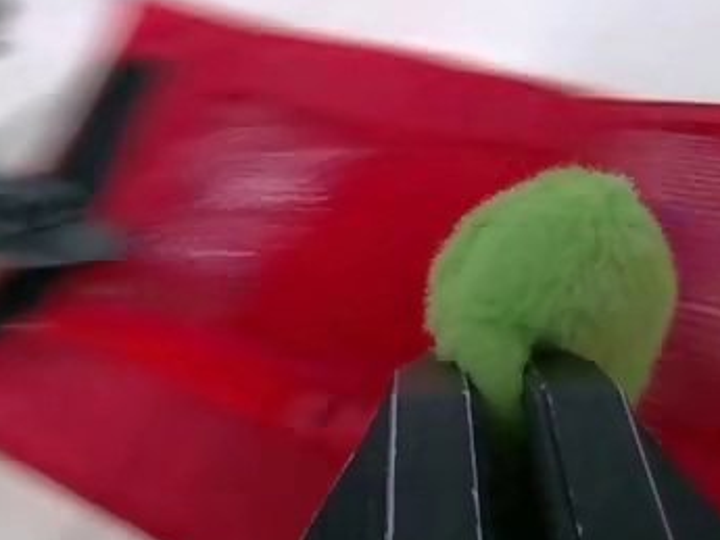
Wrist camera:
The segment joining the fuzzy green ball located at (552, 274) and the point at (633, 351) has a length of 1.8 cm.
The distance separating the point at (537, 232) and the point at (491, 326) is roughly 1.2 cm.
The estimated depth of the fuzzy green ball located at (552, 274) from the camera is 8.6 cm.
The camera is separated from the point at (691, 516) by 6.0 cm.
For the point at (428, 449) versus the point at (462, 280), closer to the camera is the point at (428, 449).
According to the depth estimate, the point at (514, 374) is 8.1 cm from the camera.
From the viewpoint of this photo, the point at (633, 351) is 9.6 cm away.
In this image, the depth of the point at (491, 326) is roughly 8.5 cm.
